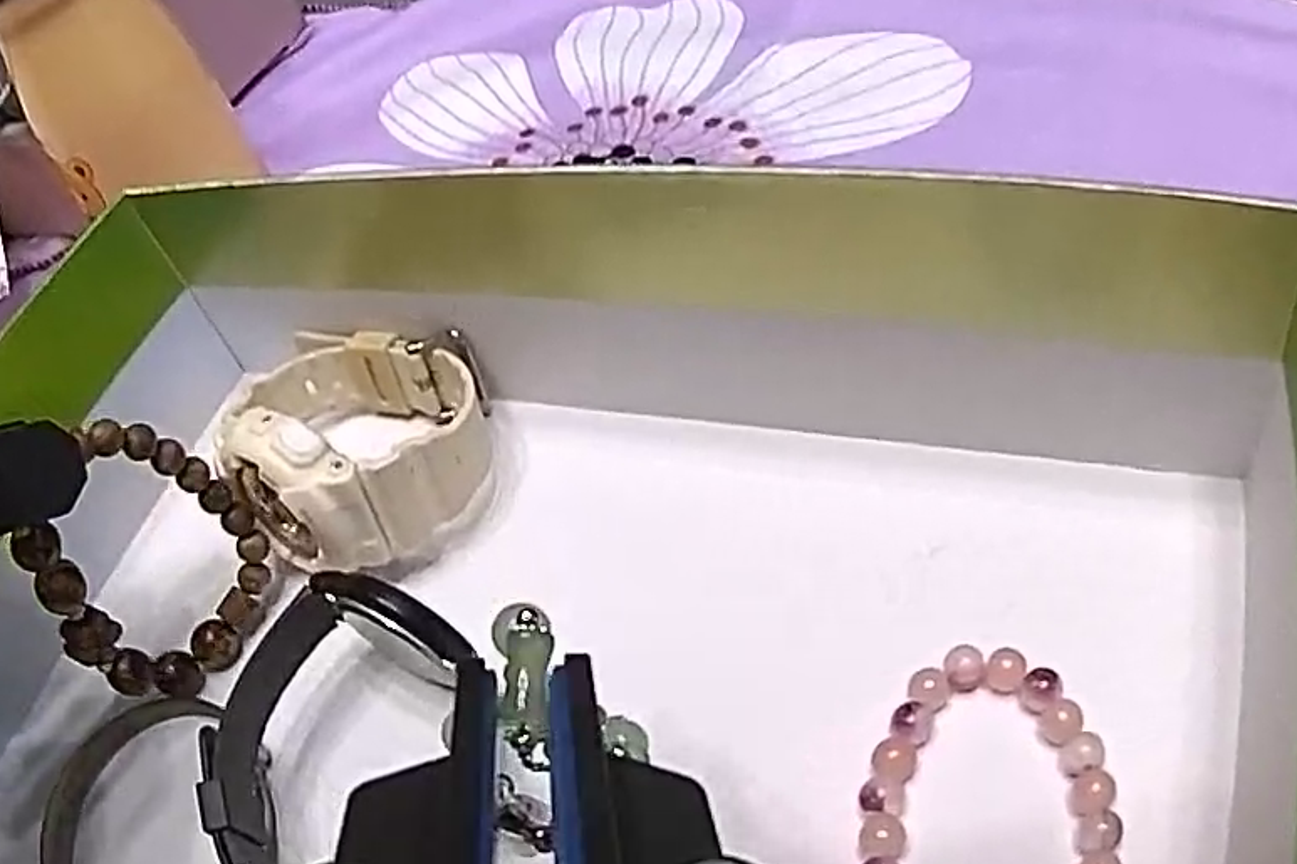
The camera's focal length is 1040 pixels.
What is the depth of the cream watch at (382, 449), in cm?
23.3
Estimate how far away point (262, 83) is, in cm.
45.2
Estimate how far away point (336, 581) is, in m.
0.200
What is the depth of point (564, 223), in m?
0.207
